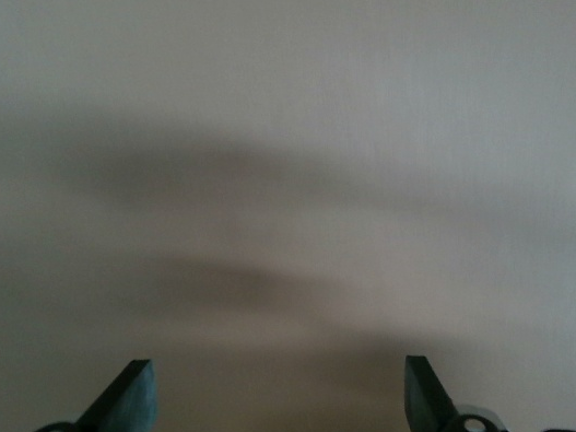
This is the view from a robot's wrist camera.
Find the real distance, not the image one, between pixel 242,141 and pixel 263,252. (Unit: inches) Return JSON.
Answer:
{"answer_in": 2.5}
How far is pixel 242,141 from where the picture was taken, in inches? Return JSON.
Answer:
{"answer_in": 9.3}
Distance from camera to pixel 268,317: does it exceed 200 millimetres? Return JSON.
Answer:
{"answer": true}
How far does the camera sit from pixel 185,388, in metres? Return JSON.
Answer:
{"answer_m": 0.264}
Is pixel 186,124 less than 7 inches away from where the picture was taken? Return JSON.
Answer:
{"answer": false}
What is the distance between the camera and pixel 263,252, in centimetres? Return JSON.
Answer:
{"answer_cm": 24.9}
